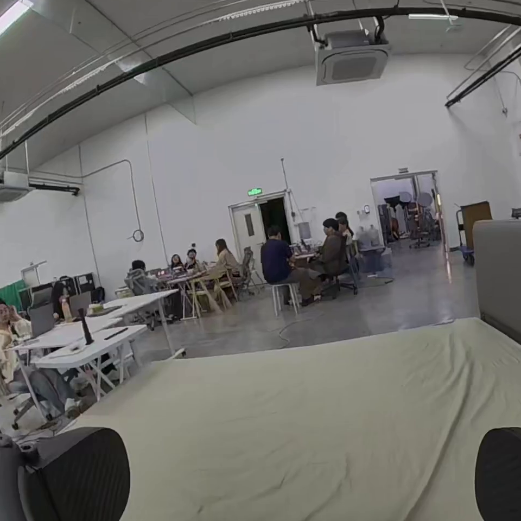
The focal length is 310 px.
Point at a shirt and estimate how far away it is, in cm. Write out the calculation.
Location: (274, 252)
Opposite edges: (275, 239), (275, 283)
Apparent size = 283 - 239 = 44 px
Physical size: about 61.0 cm
Depth = focal length * physical size / apparent size = 310 * 61.0 / 44 = 429.8 cm
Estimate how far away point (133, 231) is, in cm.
755.7
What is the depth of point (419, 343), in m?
1.372
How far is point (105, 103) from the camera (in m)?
5.670
